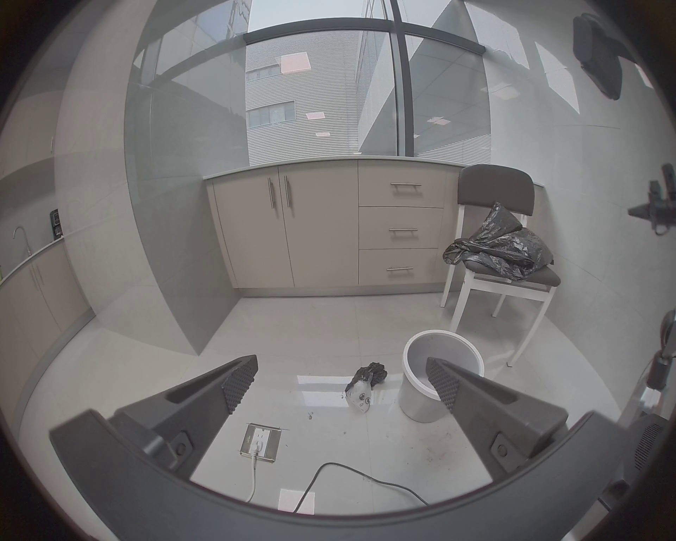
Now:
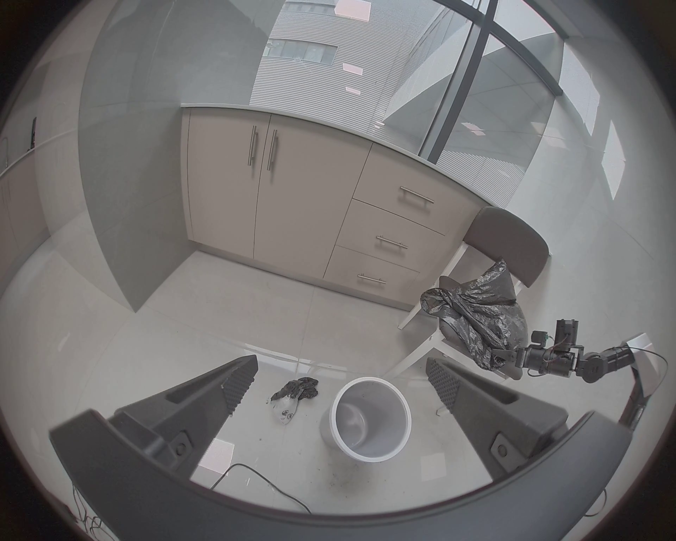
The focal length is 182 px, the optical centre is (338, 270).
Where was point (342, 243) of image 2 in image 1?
[364, 246]
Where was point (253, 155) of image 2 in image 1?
[273, 200]
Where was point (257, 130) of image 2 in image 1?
[271, 181]
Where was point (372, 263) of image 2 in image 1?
[395, 255]
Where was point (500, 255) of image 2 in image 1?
[493, 201]
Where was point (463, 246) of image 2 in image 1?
[460, 208]
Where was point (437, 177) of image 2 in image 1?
[416, 165]
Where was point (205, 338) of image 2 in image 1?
[270, 359]
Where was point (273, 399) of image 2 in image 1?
[347, 390]
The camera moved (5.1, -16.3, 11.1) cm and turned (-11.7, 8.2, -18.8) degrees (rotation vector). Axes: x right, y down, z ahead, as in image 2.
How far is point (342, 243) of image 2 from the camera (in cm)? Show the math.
Match in image 1: (364, 246)
Lens distortion: small
Corrected for the turn = (364, 246) rotated by (11.7, -8.2, 18.8) degrees = (351, 214)
Shift in y = 214 − 243 = -29 px
Pixels from centre = 214 − 270 = -56 px
Depth = (focal length × move down − pixels from centre × move ahead) / shift = (182 × (-16.3) − (-56) × 11.1) / (-29) = (-2966.6 − (-621.6)) / (-29) = -2345 / (-29) = 80.9 cm
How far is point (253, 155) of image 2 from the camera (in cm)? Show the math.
Match in image 1: (273, 200)
Lens distortion: too large to triangulate
Estimated depth ≈ 58.7 cm
